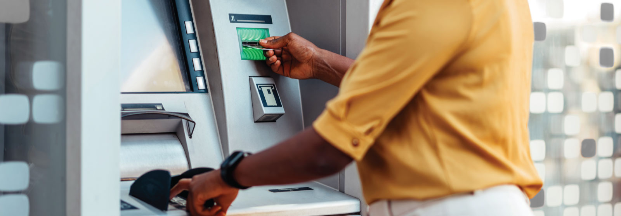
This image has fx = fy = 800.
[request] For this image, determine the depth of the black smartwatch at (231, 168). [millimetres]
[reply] 1281 millimetres.
